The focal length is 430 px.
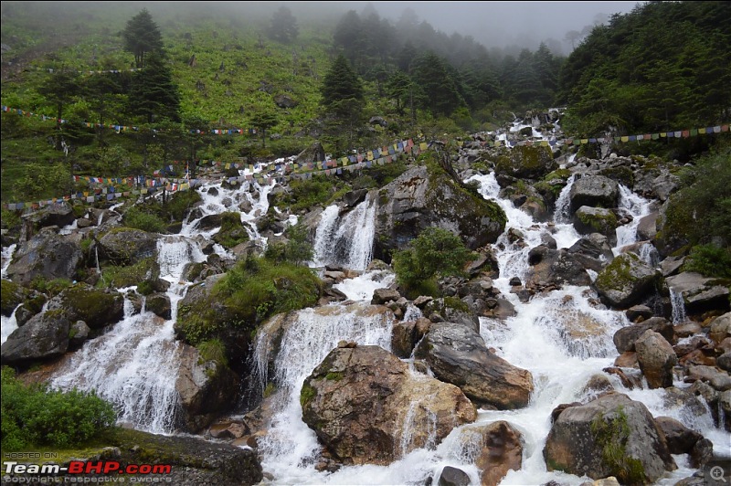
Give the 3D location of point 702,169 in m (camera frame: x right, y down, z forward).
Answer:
(14.36, -3.14, 18.17)

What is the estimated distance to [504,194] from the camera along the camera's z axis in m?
28.3

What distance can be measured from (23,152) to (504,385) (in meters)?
37.1

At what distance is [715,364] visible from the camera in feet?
37.3

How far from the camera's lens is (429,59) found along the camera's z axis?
5066 centimetres

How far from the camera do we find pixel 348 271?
22.3 meters

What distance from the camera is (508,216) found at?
26.2 metres

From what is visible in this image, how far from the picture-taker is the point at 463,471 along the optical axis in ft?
31.3

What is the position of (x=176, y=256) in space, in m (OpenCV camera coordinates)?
(-10.42, 0.73, 23.53)

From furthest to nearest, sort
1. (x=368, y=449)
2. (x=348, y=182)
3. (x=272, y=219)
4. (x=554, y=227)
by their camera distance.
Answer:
(x=348, y=182), (x=272, y=219), (x=554, y=227), (x=368, y=449)

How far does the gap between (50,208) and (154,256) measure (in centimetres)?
879

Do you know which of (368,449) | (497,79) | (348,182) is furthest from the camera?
(497,79)

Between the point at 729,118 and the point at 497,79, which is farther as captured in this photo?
the point at 497,79

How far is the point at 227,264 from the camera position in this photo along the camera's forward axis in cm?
2209

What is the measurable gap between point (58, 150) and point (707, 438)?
42.3m

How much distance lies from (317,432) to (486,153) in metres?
30.3

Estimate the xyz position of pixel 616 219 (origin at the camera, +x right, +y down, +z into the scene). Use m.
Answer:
(13.15, -1.22, 22.34)

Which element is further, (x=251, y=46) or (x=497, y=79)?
(x=251, y=46)

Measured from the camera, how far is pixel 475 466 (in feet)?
32.0

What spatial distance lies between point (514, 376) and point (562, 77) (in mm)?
51477

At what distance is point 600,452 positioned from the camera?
8781 millimetres

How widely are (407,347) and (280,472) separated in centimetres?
544
